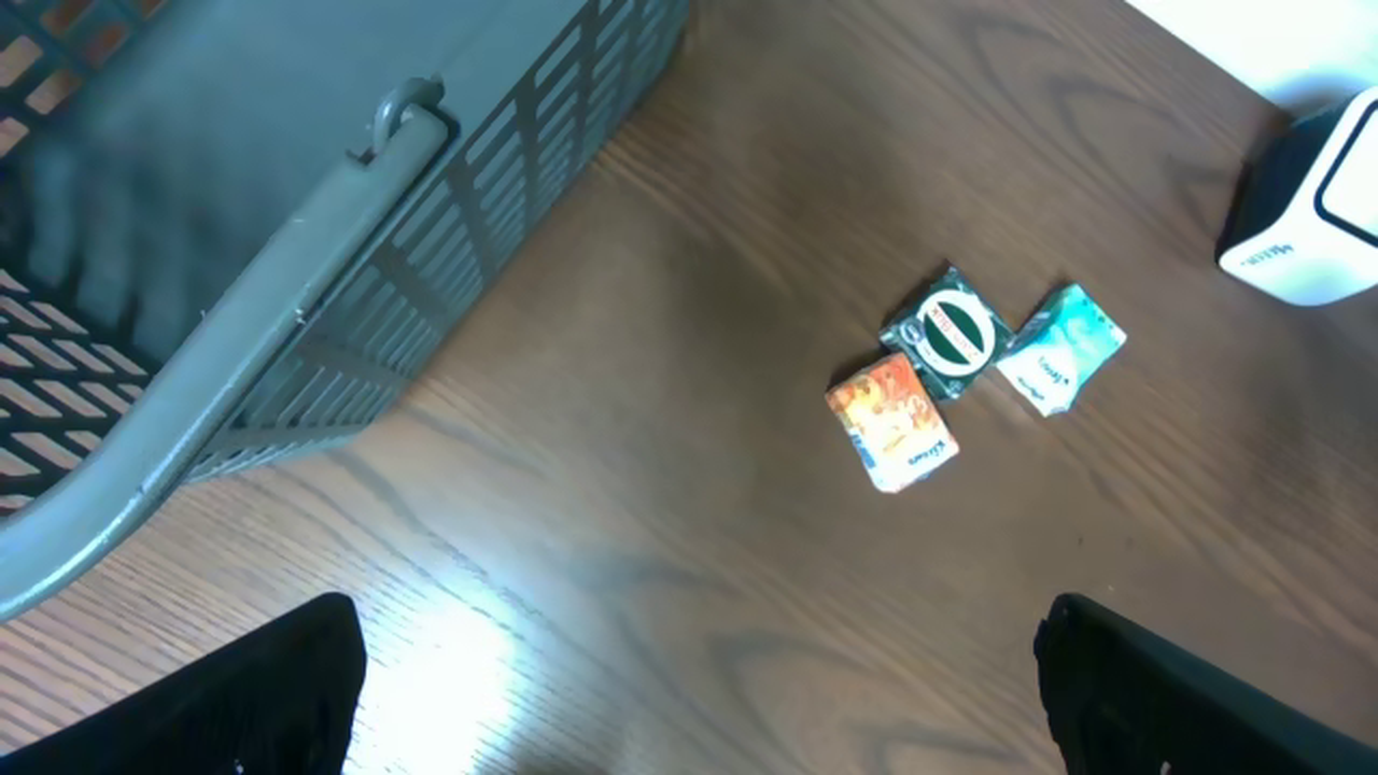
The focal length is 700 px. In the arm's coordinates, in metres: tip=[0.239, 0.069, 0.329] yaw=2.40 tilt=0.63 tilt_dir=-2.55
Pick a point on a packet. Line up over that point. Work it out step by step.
Packet: pixel (950, 332)
Where the gripper would land: (596, 524)
Error right in the image ≈ 0.220 m
Error up in the image ≈ 0.124 m
Image right, in the arm's axes = (cos(yaw), sin(yaw)) = (cos(2.40), sin(2.40)) = (-0.737, 0.675)
Image up, in the arm's axes = (-sin(yaw), cos(yaw)) = (-0.675, -0.737)
Move = error right × image right + error up × image up = 0.220 × (-0.737, 0.675) + 0.124 × (-0.675, -0.737) = (-0.246, 0.057) m
Target = tip + move = (0.239, 0.069) + (-0.246, 0.057) = (-0.007, 0.126) m
Distance to move = √((-0.246)² + 0.057²) = 0.253 m
Lined up before moving (within 0.02 m)? 0.253 ≥ 0.02, so no
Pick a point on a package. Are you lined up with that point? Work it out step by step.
Package: pixel (883, 405)
Where the gripper would land: (596, 524)
Error right in the image ≈ 0.170 m
Error up in the image ≈ 0.075 m
Image right, in the arm's axes = (cos(yaw), sin(yaw)) = (cos(2.40), sin(2.40)) = (-0.737, 0.675)
Image up, in the arm's axes = (-sin(yaw), cos(yaw)) = (-0.675, -0.737)
Move = error right × image right + error up × image up = 0.170 × (-0.737, 0.675) + 0.075 × (-0.675, -0.737) = (-0.176, 0.059) m
Target = tip + move = (0.239, 0.069) + (-0.176, 0.059) = (0.063, 0.128) m
Distance to move = √((-0.176)² + 0.059²) = 0.186 m
Lined up (within 0.02 m)? 0.186 ≥ 0.02, so no
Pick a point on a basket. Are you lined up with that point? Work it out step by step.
Basket: pixel (203, 259)
Where the gripper would land: (596, 524)
Error right in the image ≈ -0.235 m
Error up in the image ≈ 0.151 m
Image right, in the arm's axes = (cos(yaw), sin(yaw)) = (cos(2.40), sin(2.40)) = (-0.737, 0.675)
Image up, in the arm's axes = (-sin(yaw), cos(yaw)) = (-0.675, -0.737)
Move = error right × image right + error up × image up = -0.235 × (-0.737, 0.675) + 0.151 × (-0.675, -0.737) = (0.071, -0.270) m
Target = tip + move = (0.239, 0.069) + (0.071, -0.270) = (0.310, -0.201) m
Distance to move = √(0.071² + (-0.270)²) = 0.279 m
Lined up (within 0.02 m)? 0.279 ≥ 0.02, so no
